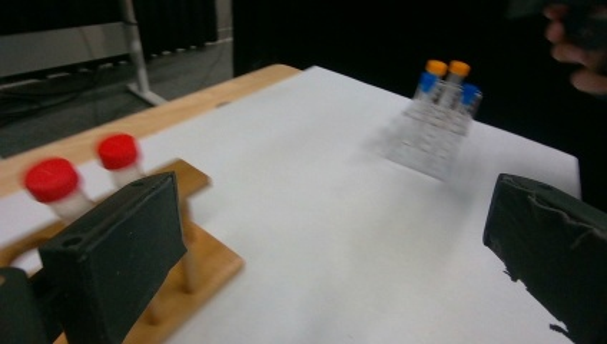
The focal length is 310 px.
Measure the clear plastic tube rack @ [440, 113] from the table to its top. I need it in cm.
11.0 centimeters
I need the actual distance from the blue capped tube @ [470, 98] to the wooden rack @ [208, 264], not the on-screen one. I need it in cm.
32.9 centimeters
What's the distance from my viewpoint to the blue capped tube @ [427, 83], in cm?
36.9 centimeters
